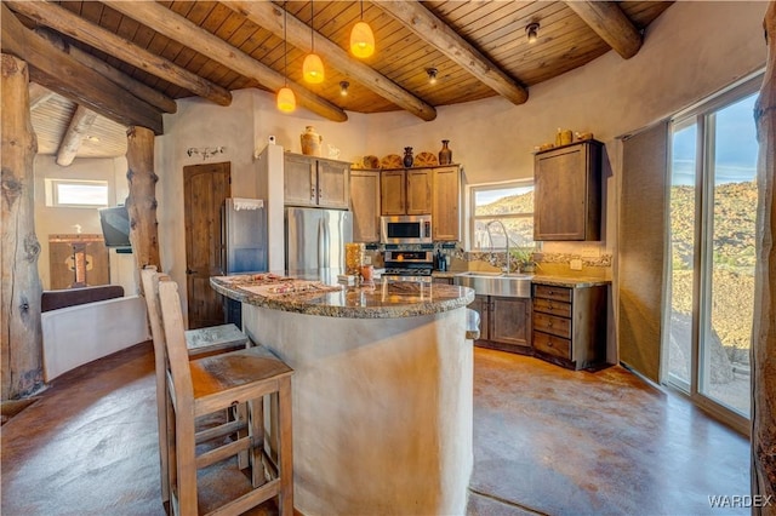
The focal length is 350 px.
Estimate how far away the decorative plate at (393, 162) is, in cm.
495.3
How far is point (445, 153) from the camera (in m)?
4.715
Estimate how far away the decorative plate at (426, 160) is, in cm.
483.6
